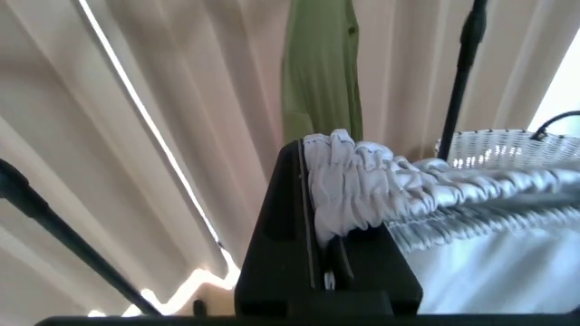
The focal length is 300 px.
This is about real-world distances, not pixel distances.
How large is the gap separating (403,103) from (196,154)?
0.629 m

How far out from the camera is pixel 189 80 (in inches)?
26.66

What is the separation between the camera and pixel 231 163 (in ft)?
2.725

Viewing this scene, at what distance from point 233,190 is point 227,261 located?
1.023 ft

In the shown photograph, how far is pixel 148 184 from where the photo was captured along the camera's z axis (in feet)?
2.587

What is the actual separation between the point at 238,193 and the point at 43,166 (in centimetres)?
46.9

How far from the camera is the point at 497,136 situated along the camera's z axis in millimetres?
819

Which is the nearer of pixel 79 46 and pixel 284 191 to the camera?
pixel 284 191

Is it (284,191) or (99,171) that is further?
(99,171)

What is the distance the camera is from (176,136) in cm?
68.6

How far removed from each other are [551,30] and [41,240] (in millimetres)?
1638

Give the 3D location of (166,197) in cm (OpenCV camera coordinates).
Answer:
(-32.0, 9.3, 81.2)

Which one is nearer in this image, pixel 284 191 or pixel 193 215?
pixel 284 191

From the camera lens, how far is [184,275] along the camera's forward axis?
3.511 ft

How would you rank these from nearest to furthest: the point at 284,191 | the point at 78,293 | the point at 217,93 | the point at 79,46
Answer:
the point at 284,191
the point at 79,46
the point at 217,93
the point at 78,293

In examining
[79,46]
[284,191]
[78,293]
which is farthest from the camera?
[78,293]

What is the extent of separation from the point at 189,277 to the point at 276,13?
93.3 cm

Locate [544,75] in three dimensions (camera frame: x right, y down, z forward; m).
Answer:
(0.989, -0.334, 1.113)

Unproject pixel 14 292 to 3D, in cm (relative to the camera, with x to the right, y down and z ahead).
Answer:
(-76.4, 36.5, 84.9)

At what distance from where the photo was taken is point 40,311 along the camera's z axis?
3.063ft

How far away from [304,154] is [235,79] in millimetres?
601

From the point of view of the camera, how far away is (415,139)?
3.387 ft

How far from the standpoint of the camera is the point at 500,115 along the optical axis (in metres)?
1.157
